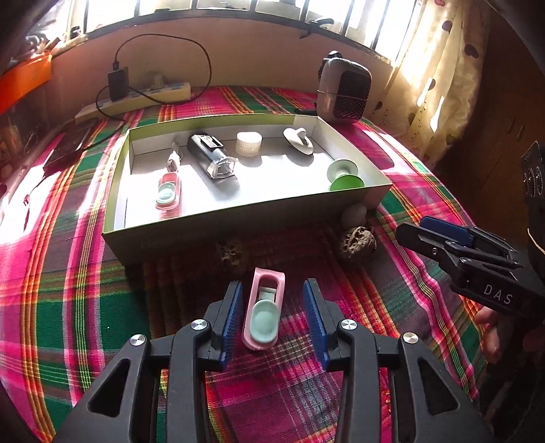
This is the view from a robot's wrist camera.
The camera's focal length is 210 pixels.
To pick up the white round jar seen at [249, 143], how wide is it across? Reply in plain English.
Answer: Measured across, the white round jar seen at [249, 143] comes to 0.027 m.
How far off is the wrinkled brown walnut-like shell seen at [358, 243] from whoever took this picture? Reply in plain English.
Answer: From the viewpoint of this photo, the wrinkled brown walnut-like shell seen at [358, 243] is 0.139 m away.
